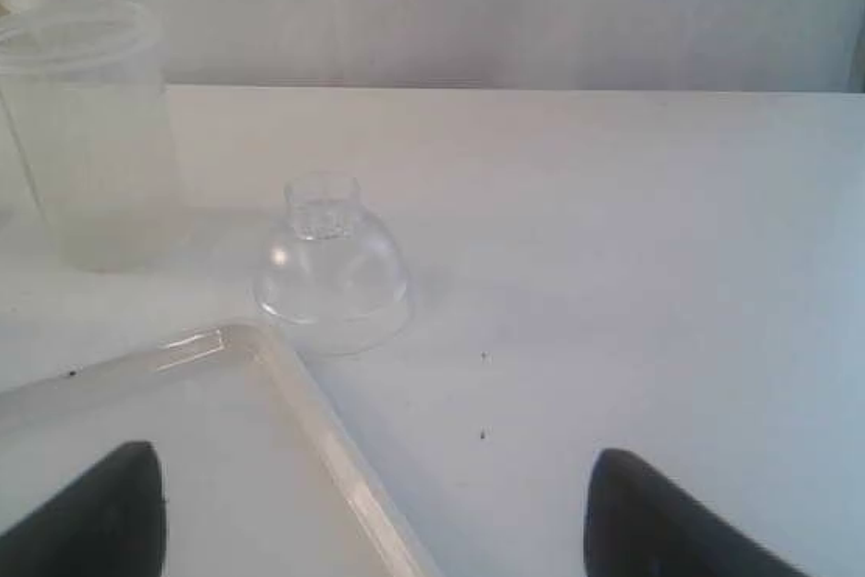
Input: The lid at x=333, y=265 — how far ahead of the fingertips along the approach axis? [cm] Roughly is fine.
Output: 28 centimetres
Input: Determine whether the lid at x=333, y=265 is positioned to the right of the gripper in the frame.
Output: no
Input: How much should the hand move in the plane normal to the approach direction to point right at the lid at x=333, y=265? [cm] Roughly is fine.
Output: left: 2 centimetres / down: 4 centimetres
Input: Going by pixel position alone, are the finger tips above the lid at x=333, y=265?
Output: no
